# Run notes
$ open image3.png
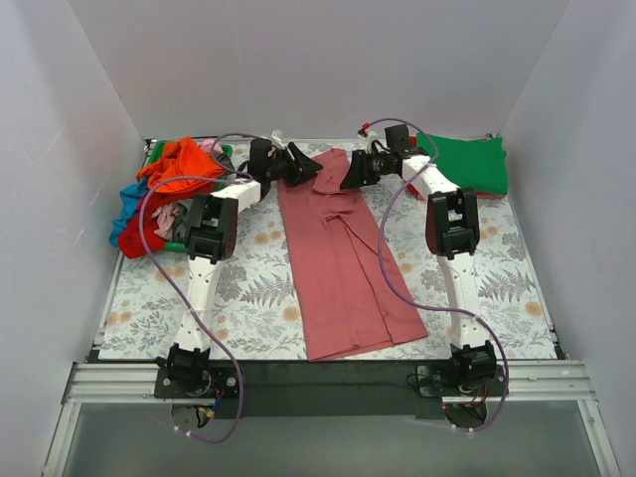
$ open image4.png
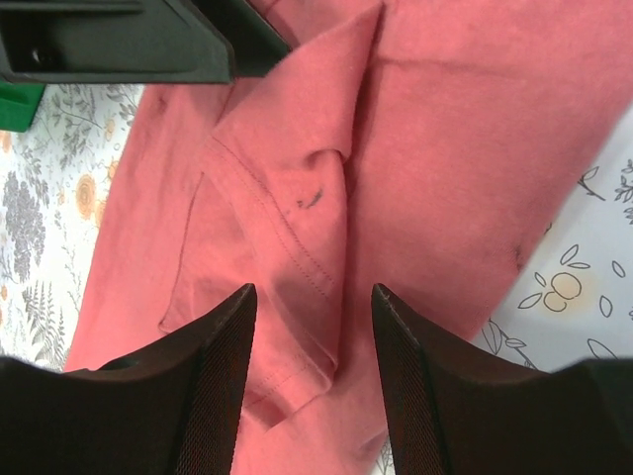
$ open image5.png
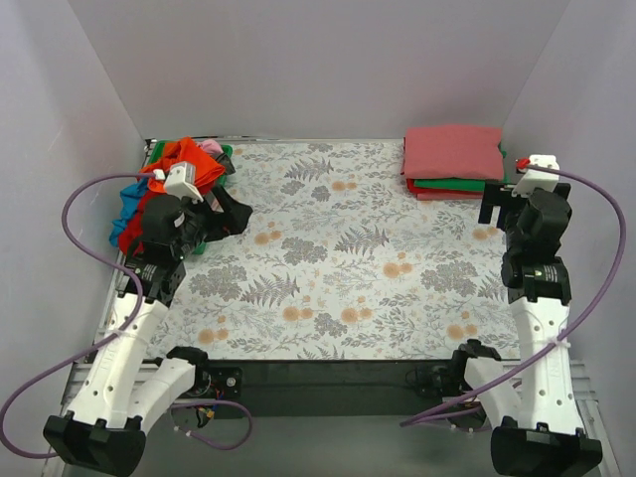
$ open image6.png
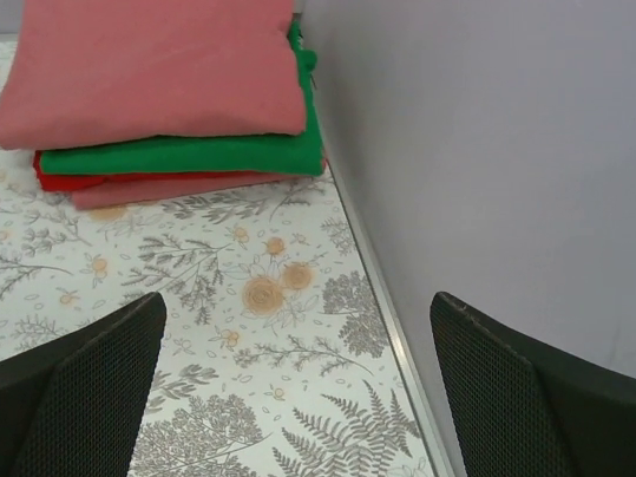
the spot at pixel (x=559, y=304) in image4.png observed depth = 0.13 m.
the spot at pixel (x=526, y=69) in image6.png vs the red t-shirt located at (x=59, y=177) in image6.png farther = The red t-shirt located at (x=59, y=177) in image6.png.
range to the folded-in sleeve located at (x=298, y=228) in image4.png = 0.17 m.
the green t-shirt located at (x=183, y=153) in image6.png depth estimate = 0.41 m.
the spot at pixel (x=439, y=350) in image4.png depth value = 0.08 m.
